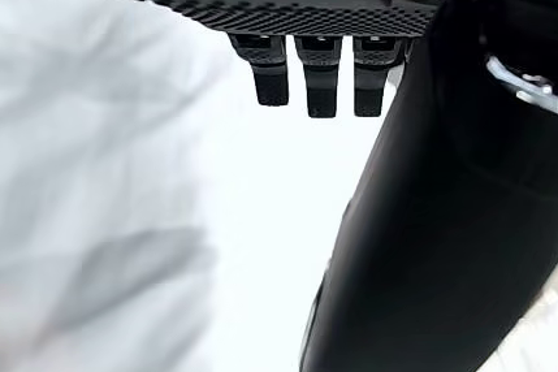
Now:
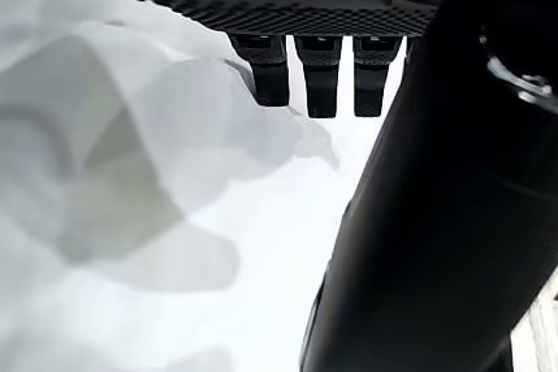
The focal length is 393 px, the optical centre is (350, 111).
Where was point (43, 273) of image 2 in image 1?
out of view
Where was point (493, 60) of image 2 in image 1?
on the gripper
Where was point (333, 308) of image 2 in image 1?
on the gripper
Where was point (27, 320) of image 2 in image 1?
out of view
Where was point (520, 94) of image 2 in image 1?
on the gripper
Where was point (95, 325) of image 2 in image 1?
out of view
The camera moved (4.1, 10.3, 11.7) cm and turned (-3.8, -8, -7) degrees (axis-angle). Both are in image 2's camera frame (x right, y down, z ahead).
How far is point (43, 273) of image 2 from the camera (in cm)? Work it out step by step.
Same point in image 1: out of view, so can't triangulate
Estimated depth ≈ 11.4 cm
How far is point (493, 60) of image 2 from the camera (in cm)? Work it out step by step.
Same point in image 1: it moves with the camera, so can't triangulate
Estimated depth ≈ 5.0 cm
